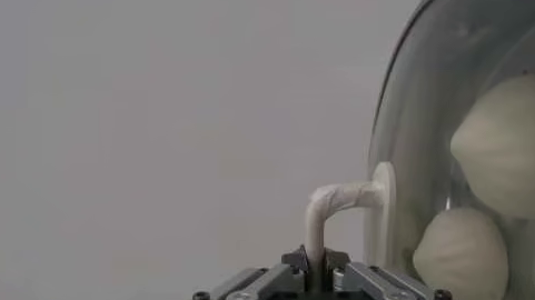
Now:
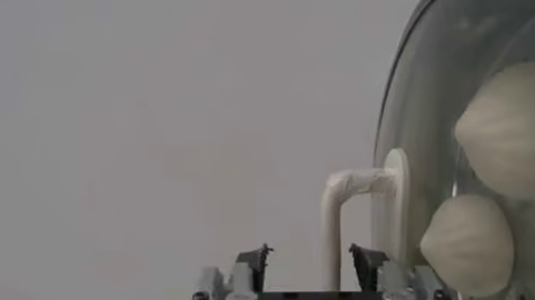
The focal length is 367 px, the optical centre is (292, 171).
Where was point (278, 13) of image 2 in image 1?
[272, 13]
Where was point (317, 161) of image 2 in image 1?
[309, 166]
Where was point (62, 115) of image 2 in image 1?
[46, 113]
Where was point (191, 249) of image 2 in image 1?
[178, 254]
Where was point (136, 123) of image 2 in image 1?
[122, 123]
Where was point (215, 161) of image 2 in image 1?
[204, 164]
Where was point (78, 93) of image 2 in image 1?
[62, 91]
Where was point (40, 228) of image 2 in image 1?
[21, 230]
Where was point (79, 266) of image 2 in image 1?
[61, 269]
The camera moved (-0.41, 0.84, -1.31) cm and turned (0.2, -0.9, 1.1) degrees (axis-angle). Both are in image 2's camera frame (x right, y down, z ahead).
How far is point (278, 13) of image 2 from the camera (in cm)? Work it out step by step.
Same point in image 1: (272, 13)
Lens distortion: small
Without the rotation = (272, 13) rotated by (-0.2, 0.9, -1.1) degrees = (275, 15)
Shift in x = 275 - 278 = -3 px, too small to triangulate
Depth ≈ 52.3 cm
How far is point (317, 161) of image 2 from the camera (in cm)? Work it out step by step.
Same point in image 1: (309, 166)
Lens distortion: small
Without the rotation = (309, 166) rotated by (-0.2, 0.9, -1.1) degrees = (315, 167)
Shift in y = 167 - 161 = 6 px, too small to triangulate
Depth ≈ 52.2 cm
